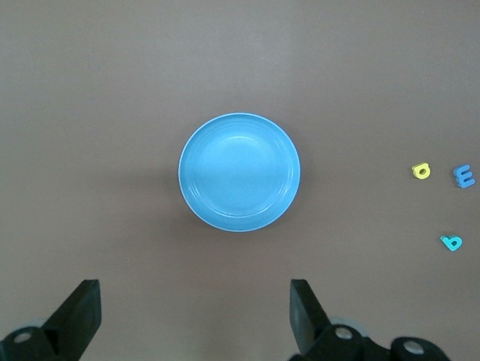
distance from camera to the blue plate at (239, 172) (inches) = 21.2
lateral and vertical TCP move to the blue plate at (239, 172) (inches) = right by 1.9, up by 0.6
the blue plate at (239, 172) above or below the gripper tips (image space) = above
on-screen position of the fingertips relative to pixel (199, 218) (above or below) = below
